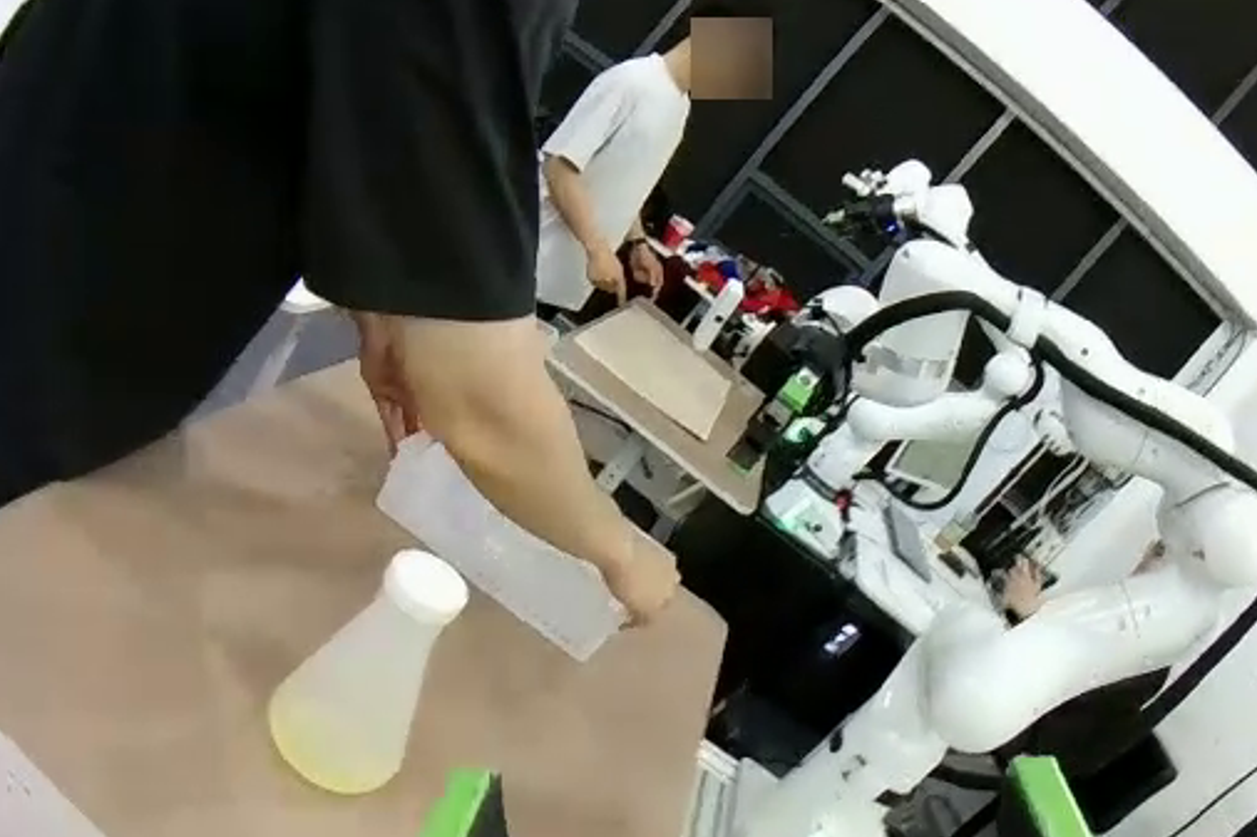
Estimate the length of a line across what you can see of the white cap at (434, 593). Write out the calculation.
Physical size ≈ 5.1 cm
Endpoints: (391, 564), (460, 610)
Size in pixels = √((460 - 391)² + (610 - 564)²) = 83 px
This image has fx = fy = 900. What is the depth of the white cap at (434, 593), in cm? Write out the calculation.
Depth = focal length · physical size / size in pixels = 900 · 5.1 / 83 = 55.3 cm
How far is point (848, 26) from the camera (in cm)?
456.2
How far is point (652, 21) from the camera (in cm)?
468.6
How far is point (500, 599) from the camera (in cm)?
87.5
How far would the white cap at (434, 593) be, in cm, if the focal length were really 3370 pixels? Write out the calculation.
Depth = focal length · physical size / size in pixels = 3370 · 5.1 / 83 = 207.1 cm
